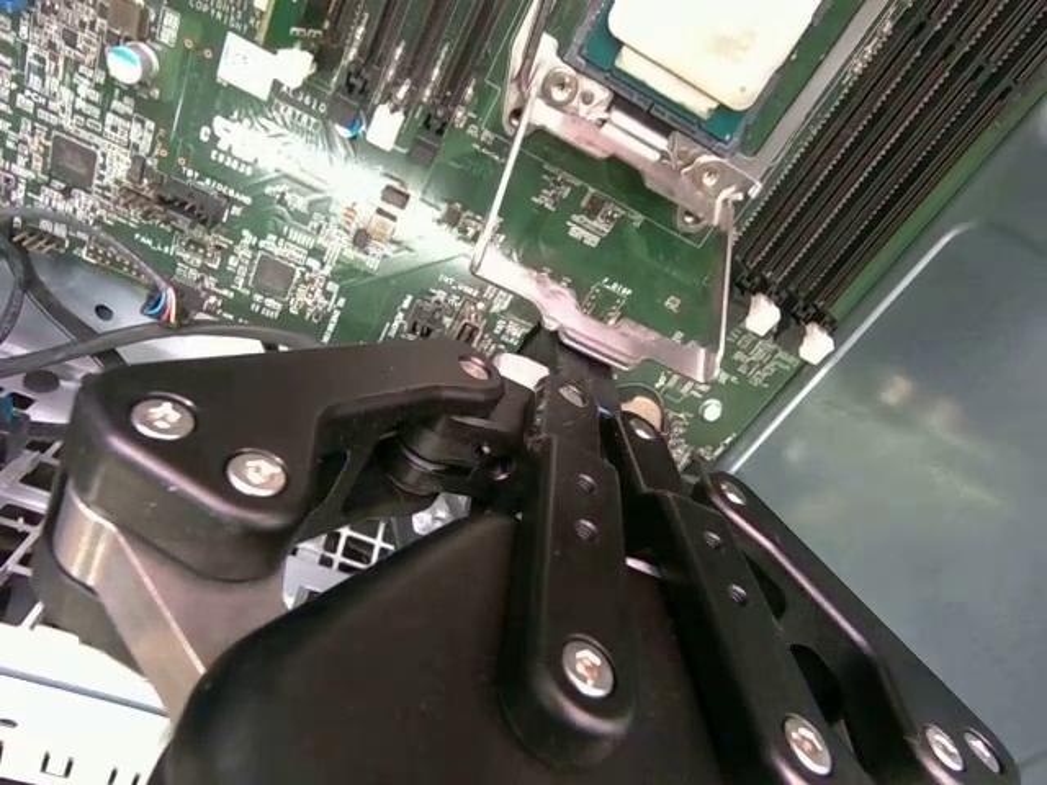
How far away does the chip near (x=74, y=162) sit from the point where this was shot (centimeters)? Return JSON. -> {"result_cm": 17.4}
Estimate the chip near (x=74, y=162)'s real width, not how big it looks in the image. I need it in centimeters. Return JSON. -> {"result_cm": 1.2}
